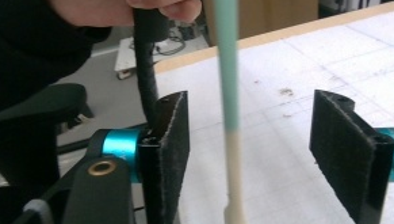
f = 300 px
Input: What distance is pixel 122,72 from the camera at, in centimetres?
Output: approx. 213.8 centimetres
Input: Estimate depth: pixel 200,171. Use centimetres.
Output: approx. 30.4 centimetres
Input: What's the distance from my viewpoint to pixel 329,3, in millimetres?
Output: approx. 2174 millimetres
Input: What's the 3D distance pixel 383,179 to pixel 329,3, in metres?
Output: approx. 2.476 metres
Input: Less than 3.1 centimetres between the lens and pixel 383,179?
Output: no
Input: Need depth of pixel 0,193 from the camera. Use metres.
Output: approx. 0.392 metres
